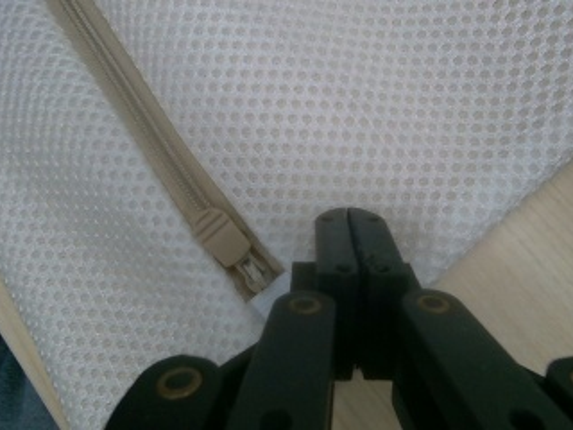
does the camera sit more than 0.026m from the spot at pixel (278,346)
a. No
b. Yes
b
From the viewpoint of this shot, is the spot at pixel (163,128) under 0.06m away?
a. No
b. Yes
a
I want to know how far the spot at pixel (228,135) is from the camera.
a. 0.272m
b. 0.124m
b
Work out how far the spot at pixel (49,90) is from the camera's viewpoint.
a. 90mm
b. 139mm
b
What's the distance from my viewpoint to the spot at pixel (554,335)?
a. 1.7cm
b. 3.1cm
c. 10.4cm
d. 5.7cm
c
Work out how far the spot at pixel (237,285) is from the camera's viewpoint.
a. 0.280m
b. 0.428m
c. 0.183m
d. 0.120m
d
